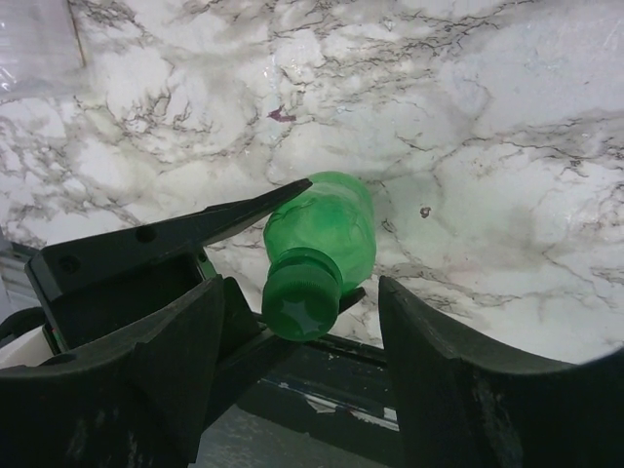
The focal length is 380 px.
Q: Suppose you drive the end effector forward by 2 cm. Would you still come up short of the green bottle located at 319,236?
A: Yes.
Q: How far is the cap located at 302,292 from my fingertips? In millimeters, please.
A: Something like 11 mm.
